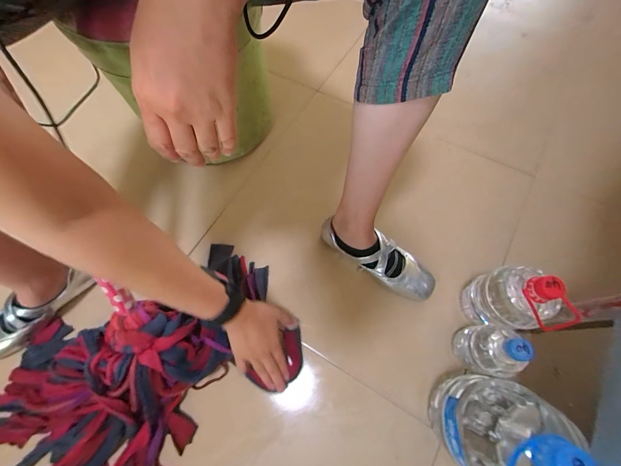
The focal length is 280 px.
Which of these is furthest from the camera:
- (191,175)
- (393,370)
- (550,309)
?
(191,175)

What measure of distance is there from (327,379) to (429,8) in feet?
1.826

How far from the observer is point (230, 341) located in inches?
18.24

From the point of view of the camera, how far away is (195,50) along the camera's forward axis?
19.2cm

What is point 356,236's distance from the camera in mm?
527

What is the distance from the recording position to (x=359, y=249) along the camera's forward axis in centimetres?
54.5

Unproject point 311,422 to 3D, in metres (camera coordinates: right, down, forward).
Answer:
(0.002, 0.344, 0.503)

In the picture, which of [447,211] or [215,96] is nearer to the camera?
[215,96]

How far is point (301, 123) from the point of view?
0.775m

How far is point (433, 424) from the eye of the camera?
493mm

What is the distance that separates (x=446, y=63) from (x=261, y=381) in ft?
1.796

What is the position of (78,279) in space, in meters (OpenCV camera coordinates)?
(-0.480, 0.096, 0.574)

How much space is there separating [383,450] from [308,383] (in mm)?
165

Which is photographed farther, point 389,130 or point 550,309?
point 550,309

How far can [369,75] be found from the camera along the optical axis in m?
0.327

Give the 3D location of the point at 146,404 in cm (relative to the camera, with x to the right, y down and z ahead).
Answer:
(-27.4, 28.7, 46.3)

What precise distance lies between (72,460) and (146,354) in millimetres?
196

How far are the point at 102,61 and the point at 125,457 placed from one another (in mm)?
648

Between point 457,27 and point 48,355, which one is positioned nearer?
point 457,27

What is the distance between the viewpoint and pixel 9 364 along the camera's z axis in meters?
0.820

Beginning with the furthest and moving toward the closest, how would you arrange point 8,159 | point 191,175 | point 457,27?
point 191,175 → point 457,27 → point 8,159

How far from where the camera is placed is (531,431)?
307mm

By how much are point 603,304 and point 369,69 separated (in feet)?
1.542
